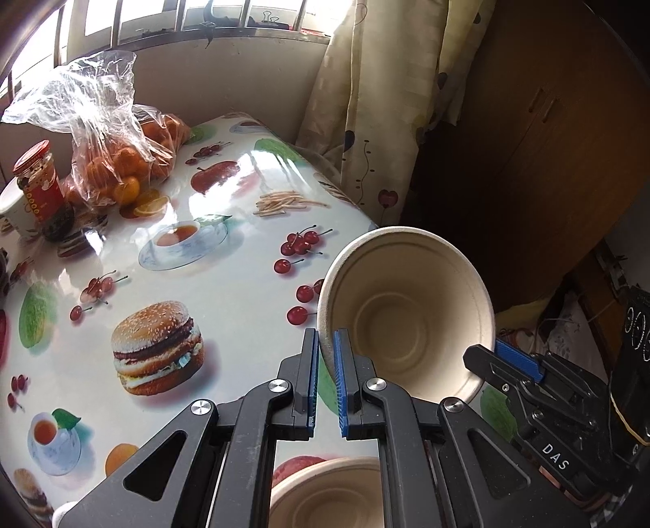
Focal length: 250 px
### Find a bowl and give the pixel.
<406, 321>

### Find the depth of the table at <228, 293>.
22.8cm

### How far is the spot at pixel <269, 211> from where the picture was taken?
29.8cm

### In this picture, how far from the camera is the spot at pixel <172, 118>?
28.6cm

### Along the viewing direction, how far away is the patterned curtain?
37.5cm

